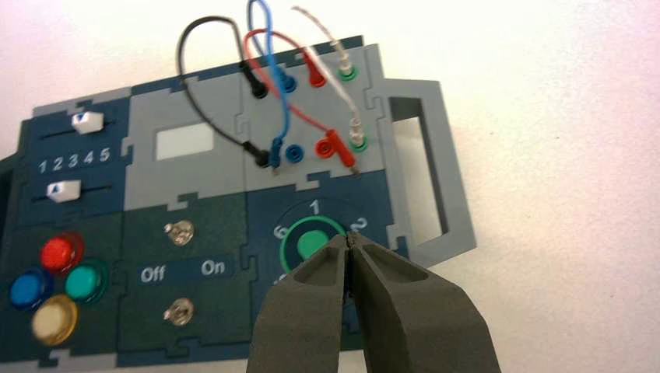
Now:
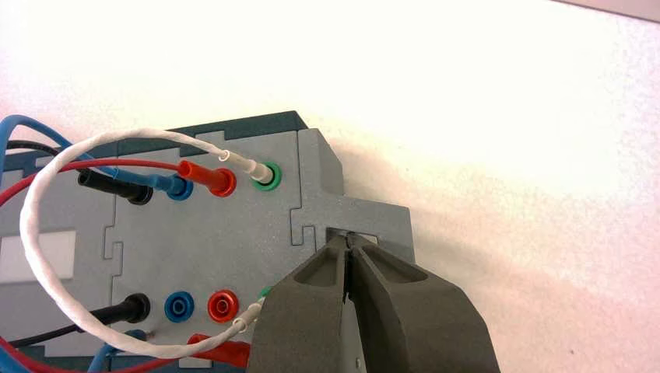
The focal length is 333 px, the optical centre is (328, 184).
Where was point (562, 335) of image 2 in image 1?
[543, 125]
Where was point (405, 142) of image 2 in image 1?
[425, 25]
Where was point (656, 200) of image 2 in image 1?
[593, 38]
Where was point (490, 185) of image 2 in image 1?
[485, 43]
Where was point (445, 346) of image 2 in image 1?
on the gripper
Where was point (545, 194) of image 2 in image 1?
[523, 44]
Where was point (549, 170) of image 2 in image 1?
[523, 29]
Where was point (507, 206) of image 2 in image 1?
[498, 54]
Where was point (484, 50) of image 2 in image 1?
out of view
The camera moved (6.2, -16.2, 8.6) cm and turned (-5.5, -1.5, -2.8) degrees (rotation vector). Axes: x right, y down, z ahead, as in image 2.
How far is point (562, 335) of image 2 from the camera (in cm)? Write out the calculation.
In image 1: (543, 125)
Lens distortion: small
With the camera's turn undone = (543, 125) rotated by (5.5, 1.5, 2.8) degrees = (564, 101)
Parallax in y = 101 - 335 = -234 px
Pixels from centre = 101 - 184 = -83 px
Depth = (focal length * move down - pixels from centre * move ahead) / parallax = (333 * (-16.2) - (-83) * 8.6) / (-234) = (-5394.6 - (-713.8)) / (-234) = -4680.8 / (-234) = 20.0 cm
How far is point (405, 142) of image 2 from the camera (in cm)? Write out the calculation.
In image 1: (425, 25)
Lens distortion: small
With the camera's turn undone = (425, 25) rotated by (5.5, 1.5, 2.8) degrees = (449, -12)
Parallax in y = -12 - 142 = -154 px
Pixels from centre = -12 - 184 = -196 px
Depth = (focal length * move down - pixels from centre * move ahead) / parallax = (333 * (-16.2) - (-196) * 8.6) / (-154) = (-5394.6 - (-1685.6)) / (-154) = -3709 / (-154) = 24.1 cm
